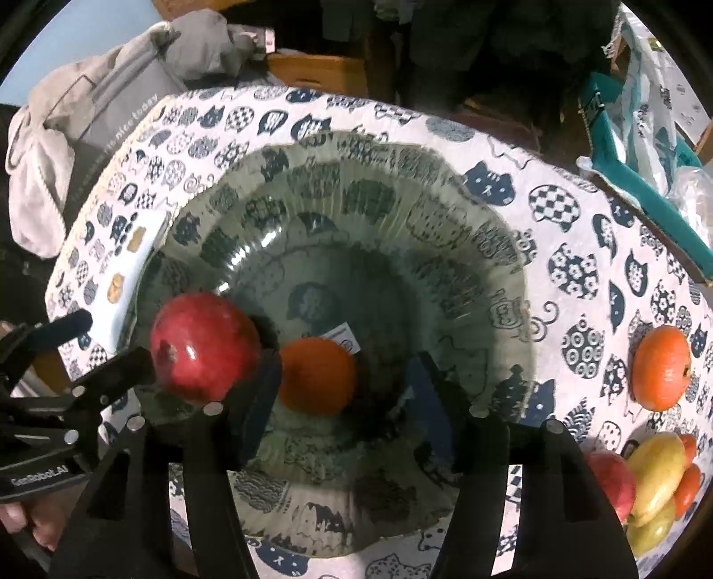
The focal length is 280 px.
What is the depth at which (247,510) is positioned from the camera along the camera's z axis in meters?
0.14

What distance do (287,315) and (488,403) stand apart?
0.14 metres

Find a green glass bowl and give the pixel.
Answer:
(401, 209)

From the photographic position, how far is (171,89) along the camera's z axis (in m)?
0.31

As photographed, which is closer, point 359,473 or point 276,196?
point 359,473

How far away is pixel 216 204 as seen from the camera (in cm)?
19.4

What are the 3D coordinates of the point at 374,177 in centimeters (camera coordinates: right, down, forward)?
(2.2, -8.2, 19.0)

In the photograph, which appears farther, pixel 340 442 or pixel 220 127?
pixel 220 127

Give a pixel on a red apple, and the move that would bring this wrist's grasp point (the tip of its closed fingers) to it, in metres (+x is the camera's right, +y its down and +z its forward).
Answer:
[203, 348], offset (-0.074, -0.005, -0.002)

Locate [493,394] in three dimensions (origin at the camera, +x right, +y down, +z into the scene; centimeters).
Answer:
(8.0, 5.7, 12.4)

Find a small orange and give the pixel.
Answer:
(319, 374)

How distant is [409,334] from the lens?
15.9 cm

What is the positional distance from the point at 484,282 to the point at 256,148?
0.22 metres

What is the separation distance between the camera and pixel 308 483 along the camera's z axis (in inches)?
5.62

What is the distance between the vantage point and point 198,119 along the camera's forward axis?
0.856 feet

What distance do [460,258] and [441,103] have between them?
543 millimetres

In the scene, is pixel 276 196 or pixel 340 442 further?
pixel 276 196

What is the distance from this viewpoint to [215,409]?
7.3 centimetres

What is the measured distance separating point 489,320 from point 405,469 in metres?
0.10

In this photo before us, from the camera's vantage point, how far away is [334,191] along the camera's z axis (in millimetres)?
199
